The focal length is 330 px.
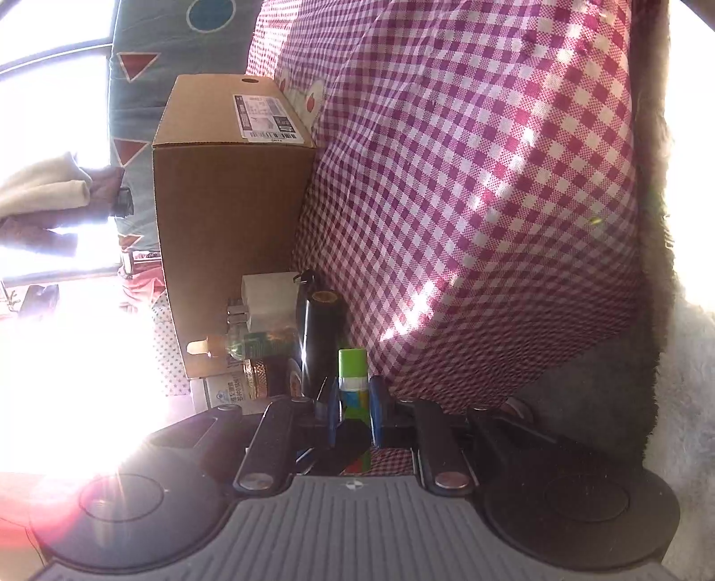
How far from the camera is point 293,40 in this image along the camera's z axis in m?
0.25

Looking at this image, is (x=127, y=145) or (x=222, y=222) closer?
(x=222, y=222)

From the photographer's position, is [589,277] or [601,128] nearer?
[601,128]

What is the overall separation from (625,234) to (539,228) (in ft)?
0.14

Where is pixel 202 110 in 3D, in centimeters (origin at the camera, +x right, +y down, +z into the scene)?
(-11.8, -15.0, 20.7)

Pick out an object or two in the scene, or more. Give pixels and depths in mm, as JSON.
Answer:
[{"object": "green tube", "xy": [353, 367], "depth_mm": 130}]

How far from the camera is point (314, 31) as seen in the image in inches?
7.89

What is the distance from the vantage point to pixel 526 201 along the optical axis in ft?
0.29

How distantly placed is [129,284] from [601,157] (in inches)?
85.65

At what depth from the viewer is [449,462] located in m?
0.06

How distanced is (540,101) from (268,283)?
0.21 m

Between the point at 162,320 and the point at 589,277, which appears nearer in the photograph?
the point at 589,277

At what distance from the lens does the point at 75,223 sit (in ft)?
2.89

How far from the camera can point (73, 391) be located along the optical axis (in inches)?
56.82

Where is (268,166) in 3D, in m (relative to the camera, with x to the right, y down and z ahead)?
(-0.055, -0.089, 0.197)

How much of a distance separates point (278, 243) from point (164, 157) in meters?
0.11

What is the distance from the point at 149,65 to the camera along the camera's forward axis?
932mm

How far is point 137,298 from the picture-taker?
5.764 ft
